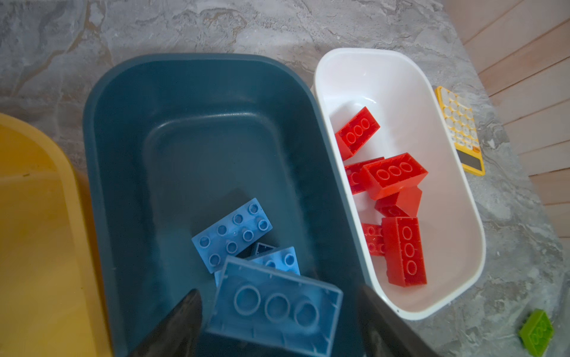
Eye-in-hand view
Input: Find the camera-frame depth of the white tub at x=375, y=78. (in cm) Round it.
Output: The white tub at x=375, y=78 appears at a camera distance of 26 centimeters.
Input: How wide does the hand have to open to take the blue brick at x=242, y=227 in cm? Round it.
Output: The physical width of the blue brick at x=242, y=227 comes out to 3 centimeters.
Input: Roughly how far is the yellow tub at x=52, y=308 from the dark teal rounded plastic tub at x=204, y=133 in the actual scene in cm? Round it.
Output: The distance separating the yellow tub at x=52, y=308 and the dark teal rounded plastic tub at x=204, y=133 is roughly 17 centimeters.
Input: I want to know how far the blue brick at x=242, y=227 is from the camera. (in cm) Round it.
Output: The blue brick at x=242, y=227 has a depth from the camera of 18 centimeters.
